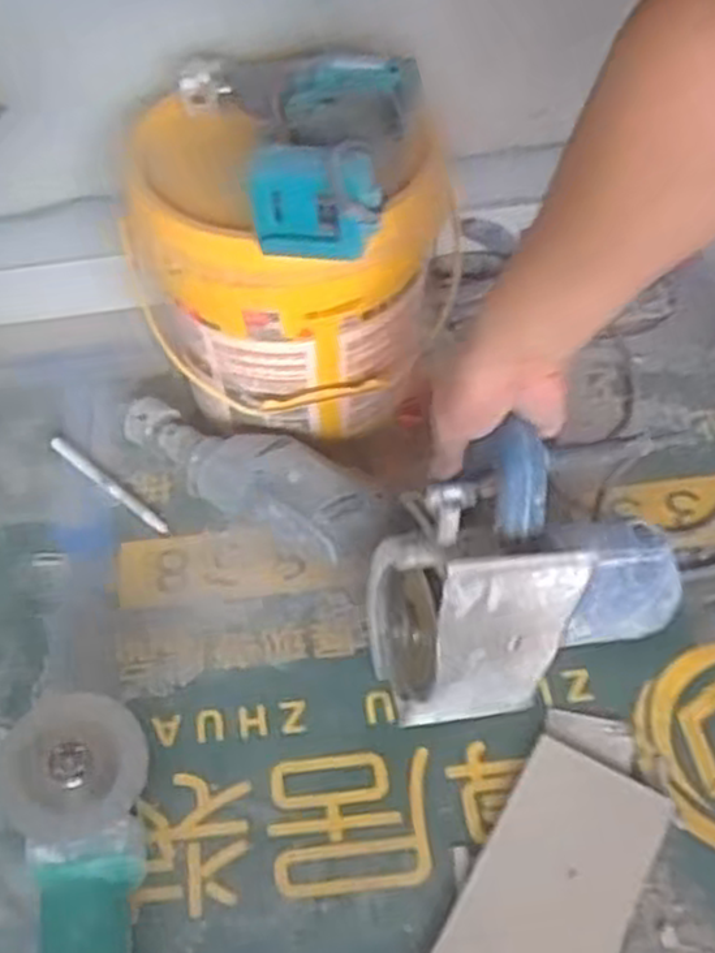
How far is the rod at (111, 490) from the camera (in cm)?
85.6
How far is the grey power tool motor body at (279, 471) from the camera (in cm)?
81.6
